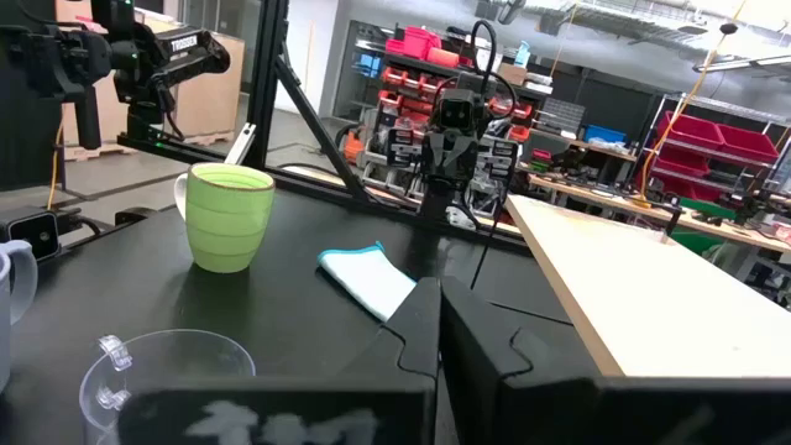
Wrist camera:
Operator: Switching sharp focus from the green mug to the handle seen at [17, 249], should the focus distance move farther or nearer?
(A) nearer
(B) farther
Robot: (A)
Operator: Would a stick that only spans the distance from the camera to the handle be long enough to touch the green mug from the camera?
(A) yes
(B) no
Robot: (B)
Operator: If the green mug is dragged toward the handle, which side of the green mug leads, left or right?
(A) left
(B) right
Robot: (A)
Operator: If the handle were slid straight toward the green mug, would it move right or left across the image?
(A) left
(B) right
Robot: (B)
